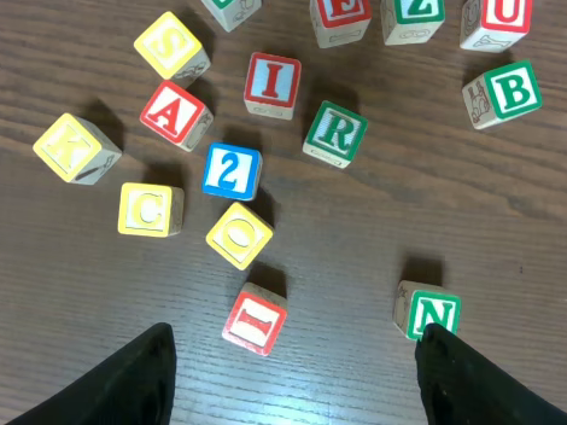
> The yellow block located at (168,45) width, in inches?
My estimate is 1 inch.
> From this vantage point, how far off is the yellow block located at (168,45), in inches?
Depth: 9 inches.
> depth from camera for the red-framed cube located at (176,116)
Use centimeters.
Estimated at 23 centimeters.
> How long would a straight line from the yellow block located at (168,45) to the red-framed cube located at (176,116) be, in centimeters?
Around 4 centimeters.
